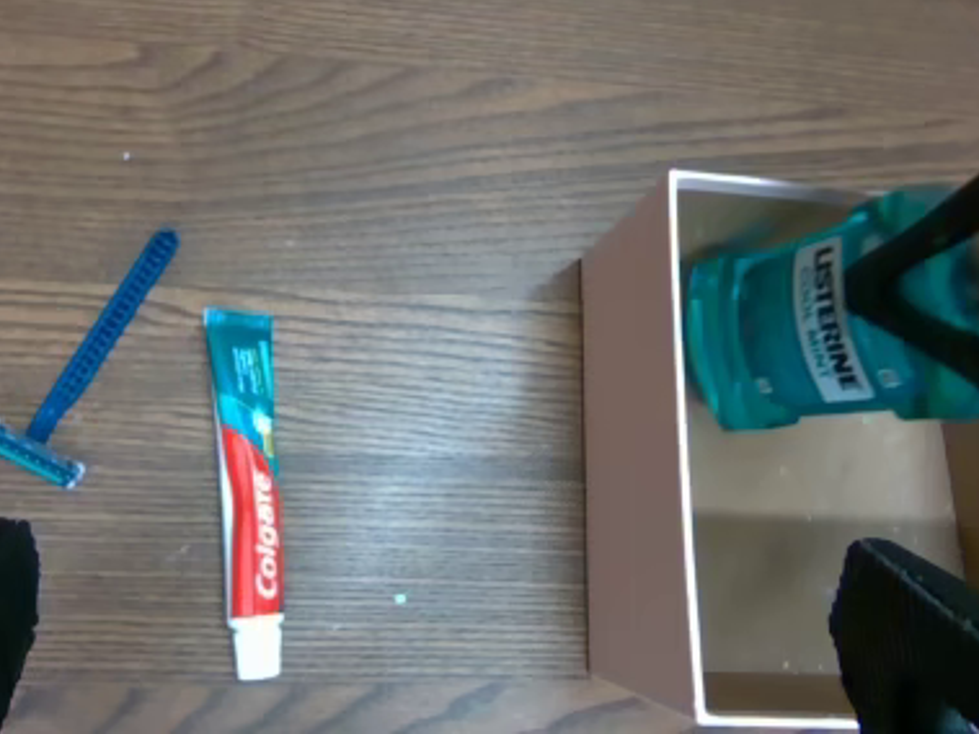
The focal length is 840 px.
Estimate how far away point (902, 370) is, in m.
0.263
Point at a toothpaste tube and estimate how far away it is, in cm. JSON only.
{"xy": [236, 332], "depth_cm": 35.4}
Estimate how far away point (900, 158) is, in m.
0.454
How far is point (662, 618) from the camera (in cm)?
28.2
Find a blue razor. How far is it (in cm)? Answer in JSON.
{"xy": [24, 448], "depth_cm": 33.4}
